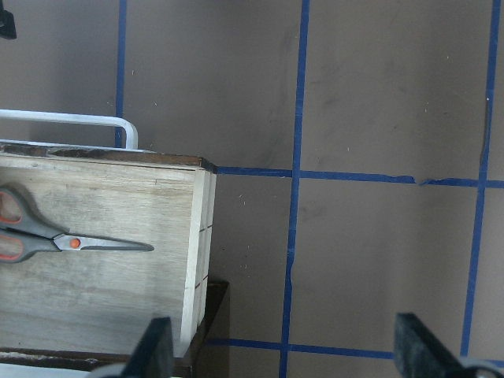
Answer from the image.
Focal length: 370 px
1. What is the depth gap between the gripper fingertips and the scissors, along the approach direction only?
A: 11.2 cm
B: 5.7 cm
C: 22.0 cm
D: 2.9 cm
C
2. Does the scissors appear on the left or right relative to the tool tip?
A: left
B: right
A
